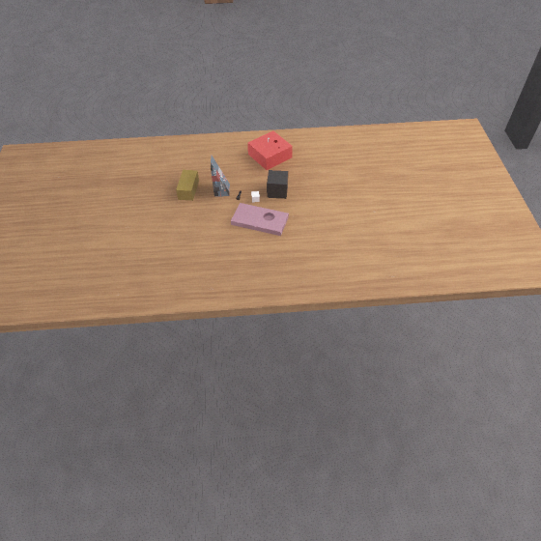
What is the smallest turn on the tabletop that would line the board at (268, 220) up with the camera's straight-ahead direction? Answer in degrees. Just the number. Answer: 72
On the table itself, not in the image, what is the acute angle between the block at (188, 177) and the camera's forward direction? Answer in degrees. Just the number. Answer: 7
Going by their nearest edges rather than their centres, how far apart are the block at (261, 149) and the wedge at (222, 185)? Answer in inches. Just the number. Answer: 4
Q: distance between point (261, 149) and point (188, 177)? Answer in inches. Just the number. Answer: 8
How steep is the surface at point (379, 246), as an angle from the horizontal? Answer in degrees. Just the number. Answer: 0
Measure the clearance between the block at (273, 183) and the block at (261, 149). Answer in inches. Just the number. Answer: 2
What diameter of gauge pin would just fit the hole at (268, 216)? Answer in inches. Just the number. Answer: 1
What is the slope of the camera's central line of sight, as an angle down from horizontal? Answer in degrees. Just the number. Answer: 52
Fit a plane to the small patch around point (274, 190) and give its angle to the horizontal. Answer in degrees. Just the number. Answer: 90
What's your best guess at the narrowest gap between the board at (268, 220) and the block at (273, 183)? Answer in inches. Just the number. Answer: 2
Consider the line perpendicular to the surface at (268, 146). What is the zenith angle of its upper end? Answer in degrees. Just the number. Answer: 0
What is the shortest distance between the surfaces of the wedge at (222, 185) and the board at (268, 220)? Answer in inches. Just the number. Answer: 2
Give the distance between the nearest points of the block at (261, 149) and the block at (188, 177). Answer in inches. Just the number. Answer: 6
